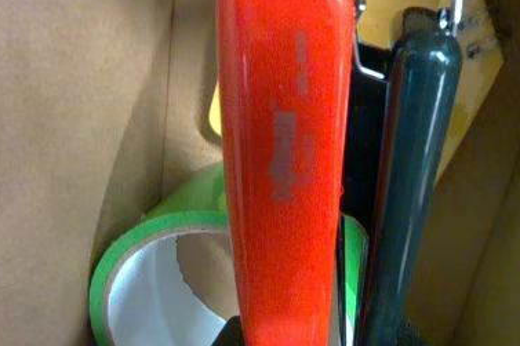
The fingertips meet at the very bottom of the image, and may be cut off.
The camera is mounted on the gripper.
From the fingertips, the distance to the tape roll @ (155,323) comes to 94 millimetres.
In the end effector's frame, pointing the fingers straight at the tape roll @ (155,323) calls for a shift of 61 millimetres left and 48 millimetres down.
